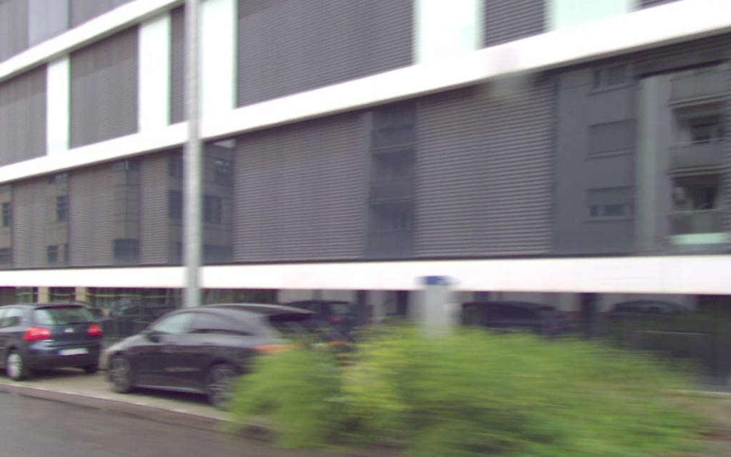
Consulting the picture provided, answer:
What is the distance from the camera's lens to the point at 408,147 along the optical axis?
13899 mm

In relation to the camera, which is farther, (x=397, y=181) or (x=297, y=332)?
(x=397, y=181)

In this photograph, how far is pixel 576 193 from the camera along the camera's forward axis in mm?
11653

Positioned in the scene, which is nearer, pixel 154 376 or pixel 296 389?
pixel 296 389

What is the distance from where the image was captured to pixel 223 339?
951 cm

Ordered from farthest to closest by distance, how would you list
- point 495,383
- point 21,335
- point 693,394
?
1. point 21,335
2. point 693,394
3. point 495,383

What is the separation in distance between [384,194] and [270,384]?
22.3ft

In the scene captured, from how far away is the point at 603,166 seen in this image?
448 inches

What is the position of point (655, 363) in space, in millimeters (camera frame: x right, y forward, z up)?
(3226, 7933, -1461)

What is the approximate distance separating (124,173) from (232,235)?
520cm

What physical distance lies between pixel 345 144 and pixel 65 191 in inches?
468

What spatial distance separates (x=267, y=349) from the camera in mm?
9311

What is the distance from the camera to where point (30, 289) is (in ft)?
79.3

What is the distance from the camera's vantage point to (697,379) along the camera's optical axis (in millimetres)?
7359

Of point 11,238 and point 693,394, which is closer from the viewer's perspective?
point 693,394

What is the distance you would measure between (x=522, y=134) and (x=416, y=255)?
2.90 m

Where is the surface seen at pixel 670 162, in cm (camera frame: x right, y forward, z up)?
(532, 1276, 110)

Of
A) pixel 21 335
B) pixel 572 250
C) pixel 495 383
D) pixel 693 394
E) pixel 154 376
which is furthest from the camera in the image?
pixel 21 335

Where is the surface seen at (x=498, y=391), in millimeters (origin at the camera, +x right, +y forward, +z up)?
(1215, 6421, -1447)

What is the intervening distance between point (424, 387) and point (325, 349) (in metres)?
1.64

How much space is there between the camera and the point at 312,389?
7.42 metres

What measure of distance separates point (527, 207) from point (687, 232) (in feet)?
8.20

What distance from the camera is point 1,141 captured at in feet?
83.7
